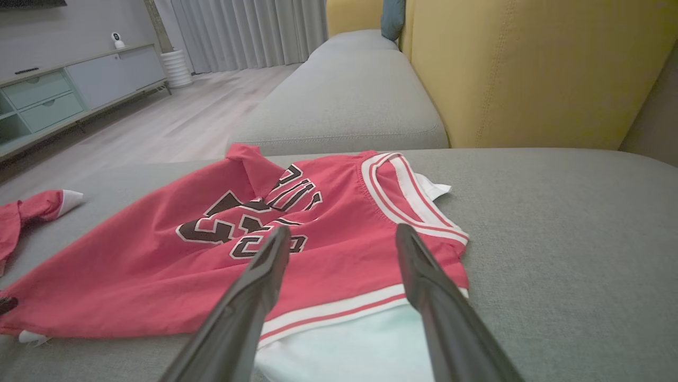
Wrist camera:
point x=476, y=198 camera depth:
0.30 metres
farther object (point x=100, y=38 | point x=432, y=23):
point x=100, y=38
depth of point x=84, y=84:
1.88 metres
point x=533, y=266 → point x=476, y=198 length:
0.10 metres
